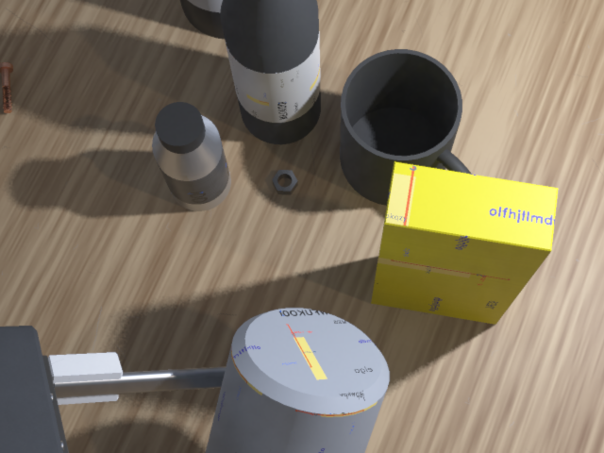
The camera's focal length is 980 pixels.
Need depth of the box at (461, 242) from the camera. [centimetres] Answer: approximately 51.6cm
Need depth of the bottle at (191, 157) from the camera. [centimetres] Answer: approximately 62.8cm
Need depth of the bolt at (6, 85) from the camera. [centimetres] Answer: approximately 73.3cm
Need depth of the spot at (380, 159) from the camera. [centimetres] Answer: approximately 62.6cm
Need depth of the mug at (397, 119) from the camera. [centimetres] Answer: approximately 72.1cm
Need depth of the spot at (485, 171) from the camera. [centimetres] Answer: approximately 71.1cm
